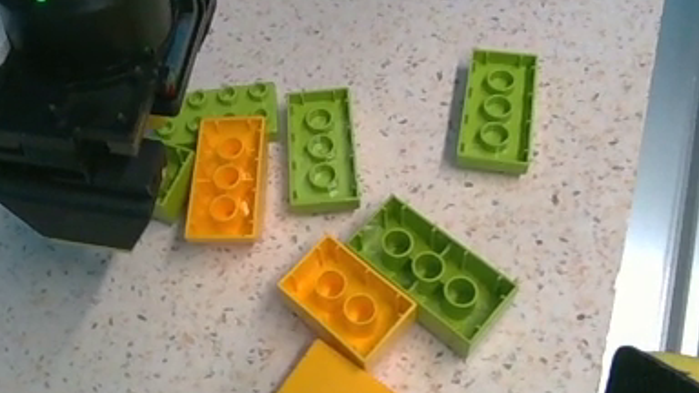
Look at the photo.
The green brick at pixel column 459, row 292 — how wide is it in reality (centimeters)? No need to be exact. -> 3 centimetres.
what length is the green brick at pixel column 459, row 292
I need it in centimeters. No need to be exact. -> 6 centimetres.
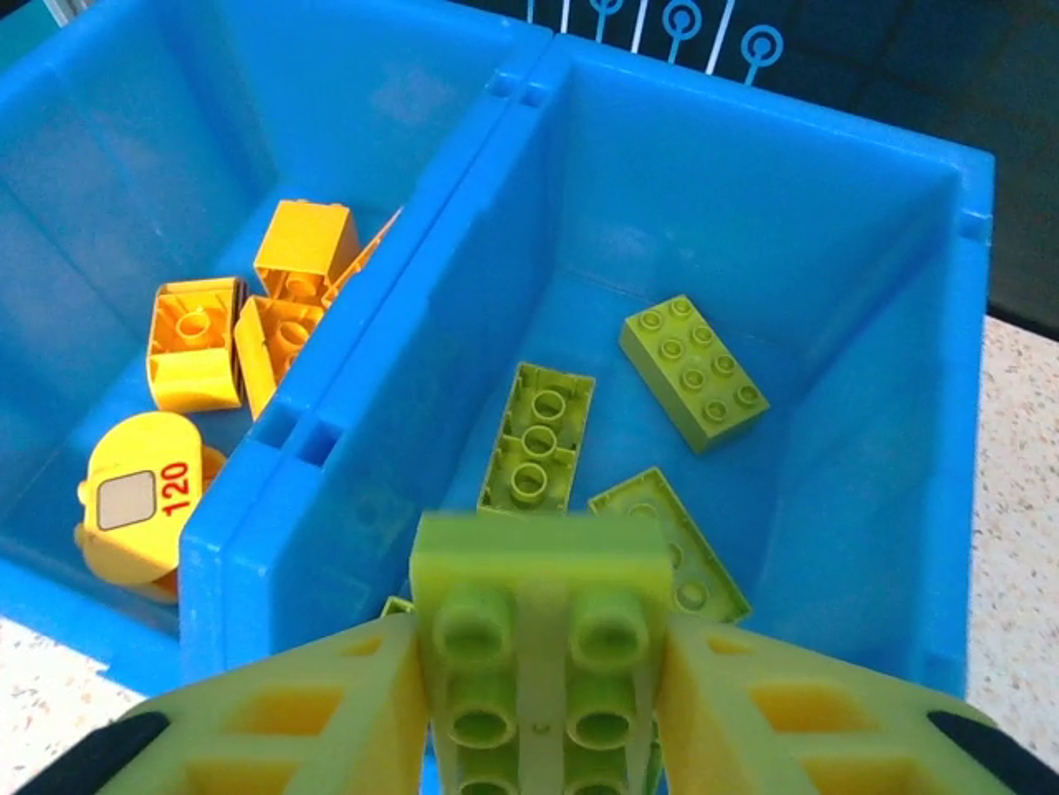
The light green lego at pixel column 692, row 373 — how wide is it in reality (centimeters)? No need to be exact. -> 4 centimetres.
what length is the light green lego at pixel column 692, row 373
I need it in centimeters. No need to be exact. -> 6 centimetres.
